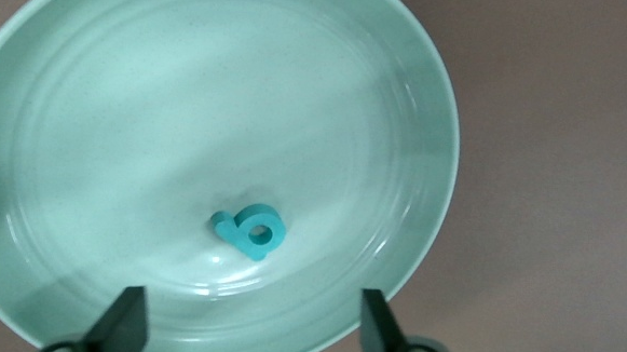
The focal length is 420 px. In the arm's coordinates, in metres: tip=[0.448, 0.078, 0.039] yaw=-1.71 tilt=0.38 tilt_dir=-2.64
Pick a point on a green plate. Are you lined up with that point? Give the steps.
Green plate: pixel (55, 30)
Spot straight below the gripper: (242, 249)
Offset right in the picture ≈ -0.057 m
Offset up in the picture ≈ 0.103 m
Picture right, in the arm's axes = (cos(yaw), sin(yaw)) = (cos(-1.71), sin(-1.71)) = (-0.139, -0.990)
Picture up, in the arm's axes = (-sin(yaw), cos(yaw)) = (0.990, -0.139)
Move = offset right × picture right + offset up × picture up = -0.057 × (-0.139, -0.990) + 0.103 × (0.990, -0.139) = (0.110, 0.042) m
Goal = tip + move = (0.448, 0.078) + (0.110, 0.042) = (0.558, 0.120) m
Distance to move = √(0.110² + 0.042²) = 0.118 m
Lined up (within 0.02 m)? 0.118 ≥ 0.02, so no
